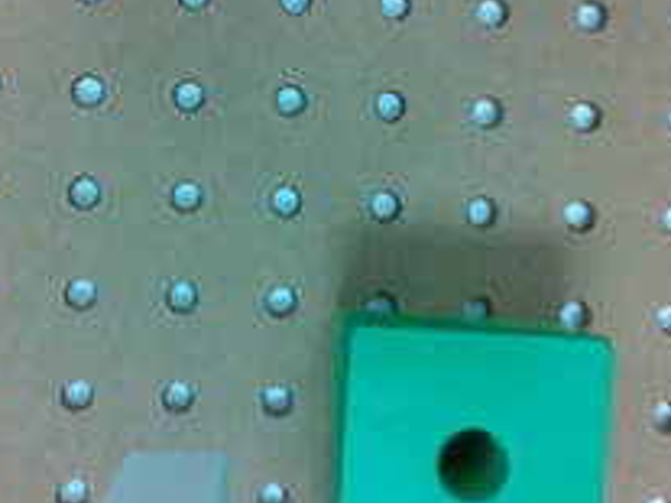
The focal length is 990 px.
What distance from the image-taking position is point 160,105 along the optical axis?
0.761 ft

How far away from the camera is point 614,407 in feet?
0.815

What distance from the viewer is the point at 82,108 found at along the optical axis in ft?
0.754

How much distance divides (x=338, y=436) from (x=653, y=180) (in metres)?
0.099

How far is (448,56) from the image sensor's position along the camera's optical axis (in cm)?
23.9

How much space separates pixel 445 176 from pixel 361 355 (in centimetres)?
5.5

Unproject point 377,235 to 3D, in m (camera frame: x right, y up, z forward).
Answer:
(0.010, 0.004, 0.239)

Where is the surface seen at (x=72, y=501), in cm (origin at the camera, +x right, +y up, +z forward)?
(-6.2, -5.9, 23.5)

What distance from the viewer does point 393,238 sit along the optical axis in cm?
24.0

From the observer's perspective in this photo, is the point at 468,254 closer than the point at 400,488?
No

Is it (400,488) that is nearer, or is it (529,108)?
(400,488)

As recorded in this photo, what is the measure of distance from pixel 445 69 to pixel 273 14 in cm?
4.3

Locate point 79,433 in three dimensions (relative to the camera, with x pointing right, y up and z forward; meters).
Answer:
(-0.061, -0.043, 0.234)

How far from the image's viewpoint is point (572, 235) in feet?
0.803

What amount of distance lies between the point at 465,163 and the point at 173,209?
0.232 feet

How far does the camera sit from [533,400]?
0.213 m

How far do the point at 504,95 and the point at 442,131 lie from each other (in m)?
0.017

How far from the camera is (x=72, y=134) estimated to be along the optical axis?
230 mm

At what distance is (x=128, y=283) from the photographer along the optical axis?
0.233 metres

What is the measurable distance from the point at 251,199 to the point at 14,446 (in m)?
0.080
